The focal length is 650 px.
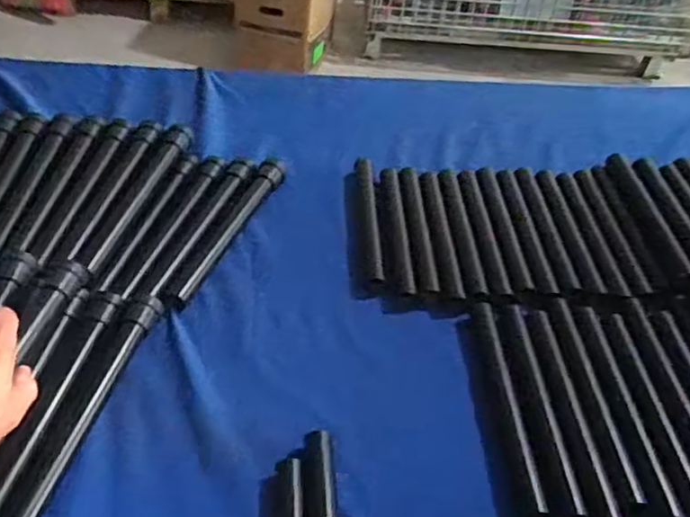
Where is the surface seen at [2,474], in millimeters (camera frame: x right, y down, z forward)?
(-270, 170, 501)

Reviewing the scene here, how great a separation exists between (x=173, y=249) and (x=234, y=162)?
0.521ft

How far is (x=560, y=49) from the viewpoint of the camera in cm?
221.4

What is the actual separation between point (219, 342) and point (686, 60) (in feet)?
7.007

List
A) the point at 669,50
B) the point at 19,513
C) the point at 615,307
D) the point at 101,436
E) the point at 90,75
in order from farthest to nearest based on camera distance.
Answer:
the point at 669,50
the point at 90,75
the point at 615,307
the point at 101,436
the point at 19,513

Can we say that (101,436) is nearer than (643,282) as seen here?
Yes

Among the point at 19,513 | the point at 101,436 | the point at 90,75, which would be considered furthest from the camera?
the point at 90,75

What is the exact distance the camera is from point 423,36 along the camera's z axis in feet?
7.397

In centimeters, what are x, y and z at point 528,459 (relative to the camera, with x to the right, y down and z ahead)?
(15.0, 16.5, 54.6)

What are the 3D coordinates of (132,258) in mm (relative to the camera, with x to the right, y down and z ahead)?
(-226, 0, 684)

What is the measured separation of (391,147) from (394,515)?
528mm

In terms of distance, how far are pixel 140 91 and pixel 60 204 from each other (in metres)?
0.310

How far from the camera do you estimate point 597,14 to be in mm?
2098

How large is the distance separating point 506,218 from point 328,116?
316 millimetres

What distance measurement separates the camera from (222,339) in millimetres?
636

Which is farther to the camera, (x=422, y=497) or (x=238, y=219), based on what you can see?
(x=238, y=219)

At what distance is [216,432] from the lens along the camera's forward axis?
565 millimetres

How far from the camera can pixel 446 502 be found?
52.7cm

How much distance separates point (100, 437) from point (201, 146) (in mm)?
415

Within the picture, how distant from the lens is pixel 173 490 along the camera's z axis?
1.711ft

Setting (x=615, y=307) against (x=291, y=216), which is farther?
(x=291, y=216)

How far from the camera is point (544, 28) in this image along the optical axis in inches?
84.05

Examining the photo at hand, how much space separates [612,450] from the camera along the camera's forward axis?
1.835 feet
